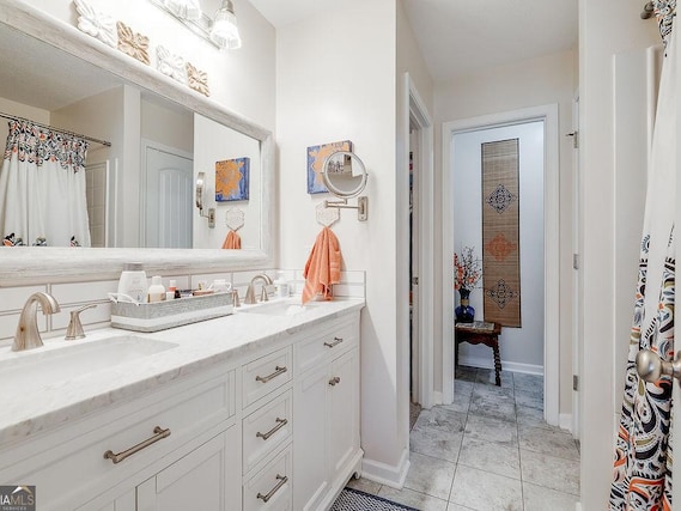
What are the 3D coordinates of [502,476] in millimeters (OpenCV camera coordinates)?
(851, 1166, 1752)

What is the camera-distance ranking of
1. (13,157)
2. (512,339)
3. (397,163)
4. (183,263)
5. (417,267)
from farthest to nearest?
1. (512,339)
2. (417,267)
3. (397,163)
4. (183,263)
5. (13,157)

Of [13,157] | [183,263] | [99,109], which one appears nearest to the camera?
[13,157]

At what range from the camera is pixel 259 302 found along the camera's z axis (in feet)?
5.93

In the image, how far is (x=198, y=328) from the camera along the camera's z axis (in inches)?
47.6

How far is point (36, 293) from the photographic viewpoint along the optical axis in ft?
3.07

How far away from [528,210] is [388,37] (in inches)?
88.5

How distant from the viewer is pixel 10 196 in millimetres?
1012

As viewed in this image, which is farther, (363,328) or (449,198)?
(449,198)

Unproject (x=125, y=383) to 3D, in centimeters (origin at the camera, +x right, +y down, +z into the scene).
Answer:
(-43, 26, 68)

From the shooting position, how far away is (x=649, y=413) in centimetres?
86

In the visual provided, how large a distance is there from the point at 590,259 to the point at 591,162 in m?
0.38

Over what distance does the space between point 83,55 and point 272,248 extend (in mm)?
1174

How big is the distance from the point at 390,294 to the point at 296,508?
0.99 m

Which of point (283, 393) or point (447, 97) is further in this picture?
point (447, 97)

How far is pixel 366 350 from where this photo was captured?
1.80 metres

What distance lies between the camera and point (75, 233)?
1.15m

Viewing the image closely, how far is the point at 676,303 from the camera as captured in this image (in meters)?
0.62

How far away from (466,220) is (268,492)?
9.91 ft

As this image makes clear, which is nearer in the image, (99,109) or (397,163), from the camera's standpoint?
(99,109)

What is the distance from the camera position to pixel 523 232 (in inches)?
128

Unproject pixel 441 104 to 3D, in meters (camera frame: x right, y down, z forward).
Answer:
(0.82, -1.23, 2.73)

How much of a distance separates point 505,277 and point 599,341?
2068 mm
